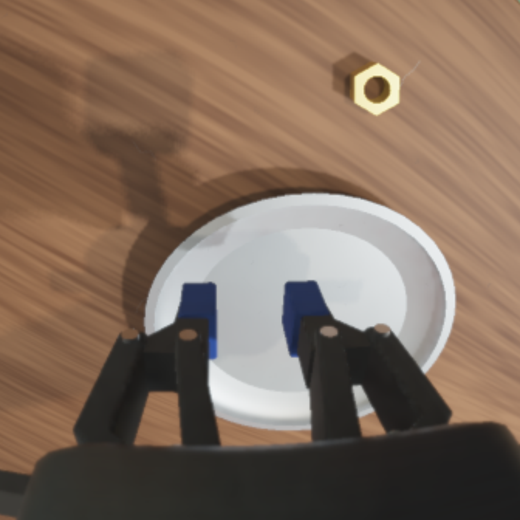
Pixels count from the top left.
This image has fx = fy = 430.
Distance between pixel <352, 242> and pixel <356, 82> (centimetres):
6.6
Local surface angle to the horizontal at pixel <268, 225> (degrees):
23
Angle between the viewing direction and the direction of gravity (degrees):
33
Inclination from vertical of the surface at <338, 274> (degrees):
90
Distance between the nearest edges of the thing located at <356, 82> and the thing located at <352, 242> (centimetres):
3.1
